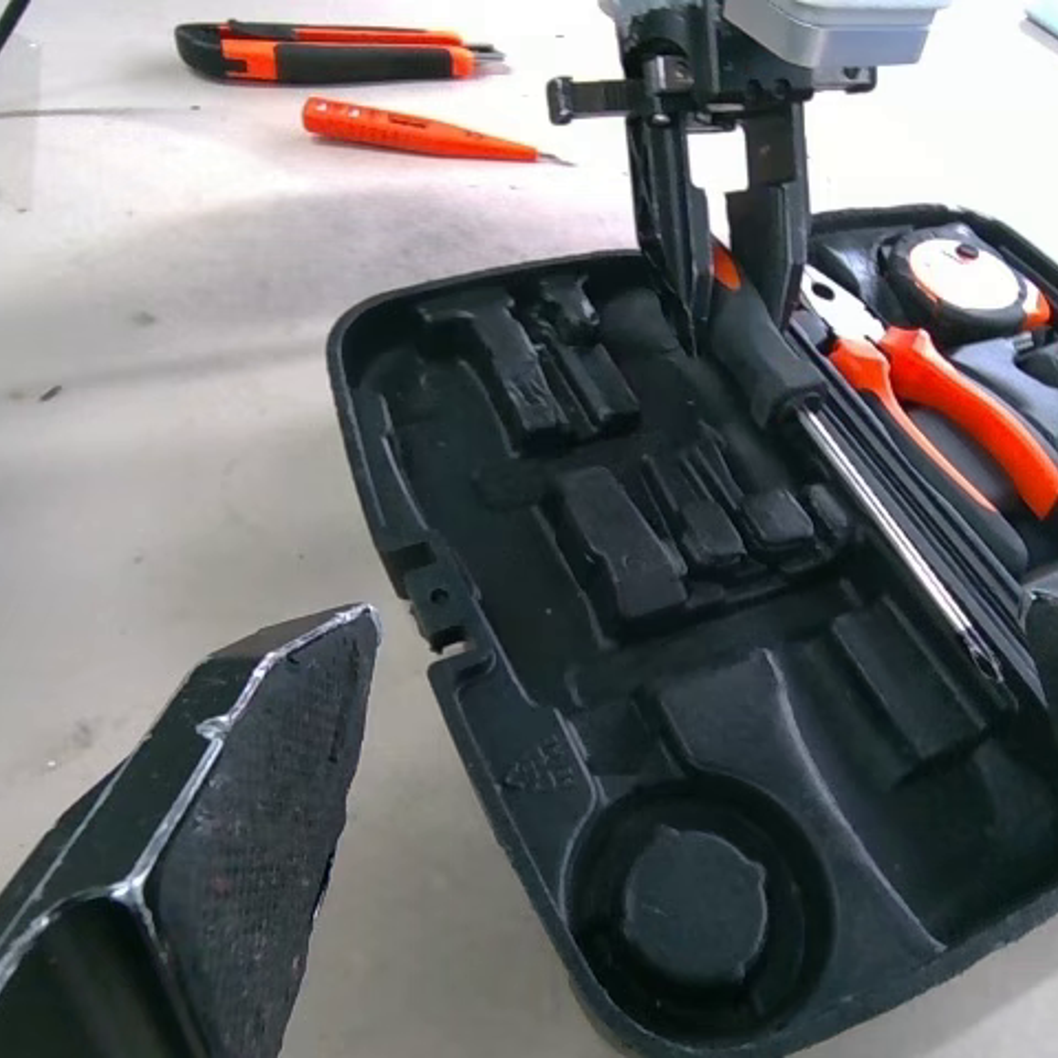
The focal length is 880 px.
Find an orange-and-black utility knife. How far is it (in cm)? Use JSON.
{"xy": [329, 51], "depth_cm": 39.6}
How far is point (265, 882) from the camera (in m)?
0.070
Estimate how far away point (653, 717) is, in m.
0.209
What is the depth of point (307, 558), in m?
0.243
